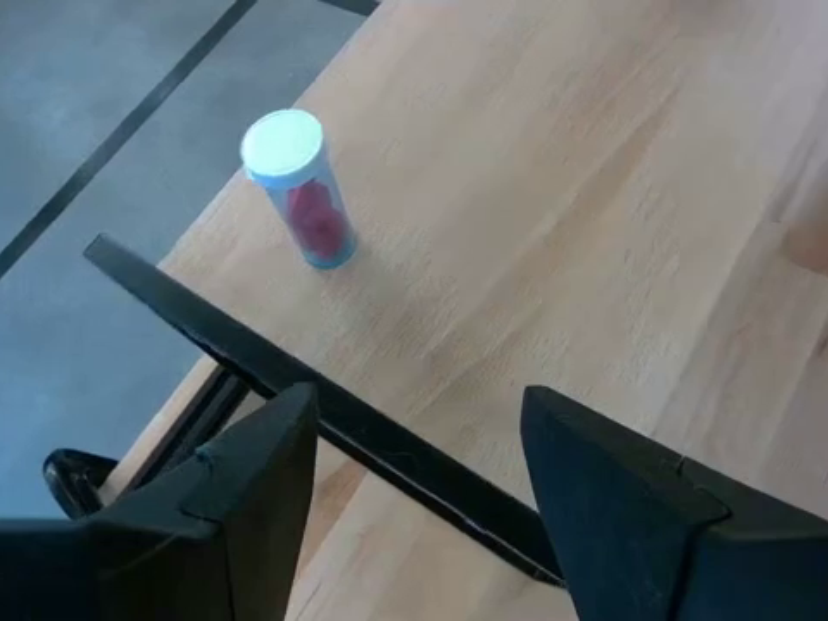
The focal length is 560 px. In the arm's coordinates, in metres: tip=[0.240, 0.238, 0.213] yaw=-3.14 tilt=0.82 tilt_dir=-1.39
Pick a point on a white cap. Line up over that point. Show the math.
White cap: pixel (282, 140)
Going straight down, the gripper lands at: (450, 462)
Offset right in the image ≈ -0.043 m
Offset up in the image ≈ 0.092 m
Image right, in the arm's axes = (cos(yaw), sin(yaw)) = (cos(-3.14), sin(-3.14)) = (-1.000, -0.002)
Image up, in the arm's axes = (-sin(yaw), cos(yaw)) = (0.002, -1.000)
Move = offset right × image right + offset up × image up = -0.043 × (-1.000, -0.002) + 0.092 × (0.002, -1.000) = (0.043, -0.092) m
New position = tip + move = (0.240, 0.238) + (0.043, -0.092) = (0.283, 0.146) m
Length of the move = √(0.043² + (-0.092)²) = 0.102 m
Lined up before the move (within 0.02 m)? 0.102 ≥ 0.02, so no
